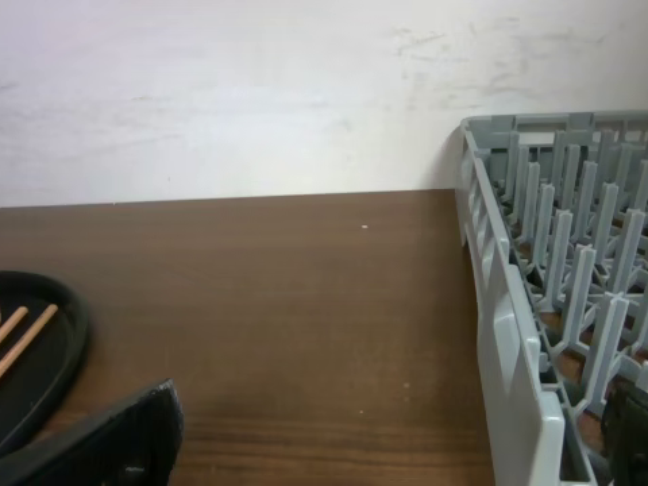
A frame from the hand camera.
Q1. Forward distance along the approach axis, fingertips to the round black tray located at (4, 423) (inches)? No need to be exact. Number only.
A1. 6

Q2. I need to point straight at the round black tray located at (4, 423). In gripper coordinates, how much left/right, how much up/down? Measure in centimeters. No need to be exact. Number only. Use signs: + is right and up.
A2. [-26, -17]

